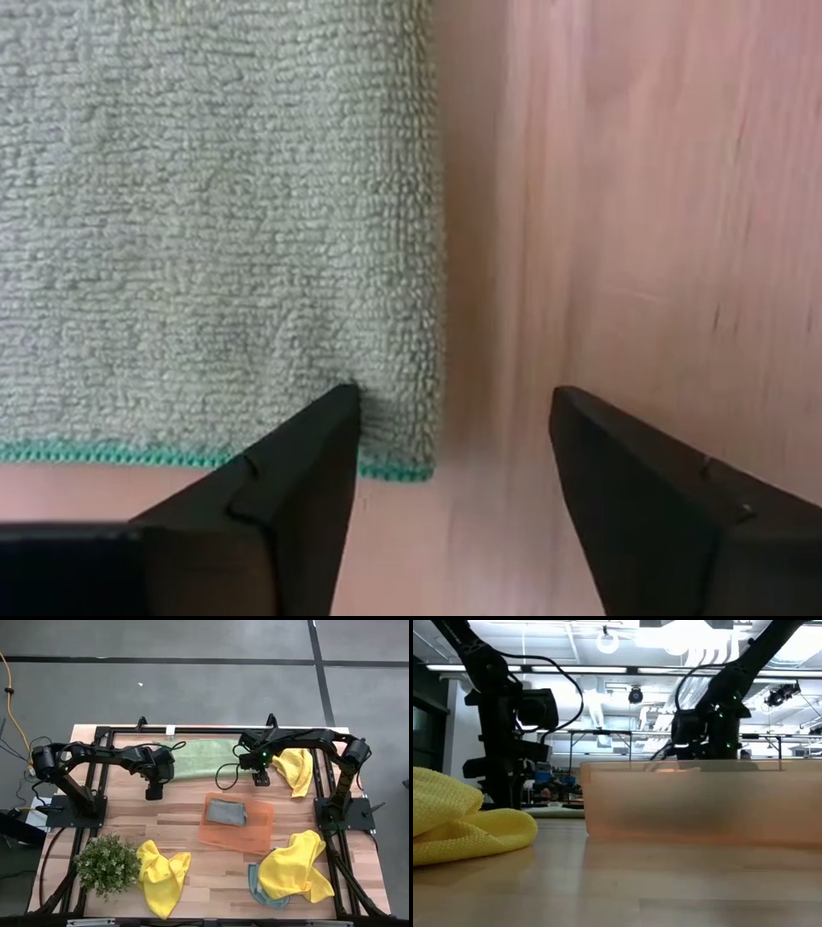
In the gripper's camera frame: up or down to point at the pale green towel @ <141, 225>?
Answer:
Up.
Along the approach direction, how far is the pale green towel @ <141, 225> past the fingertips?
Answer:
About 0.010 metres.
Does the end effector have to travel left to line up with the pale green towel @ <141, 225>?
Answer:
Yes.
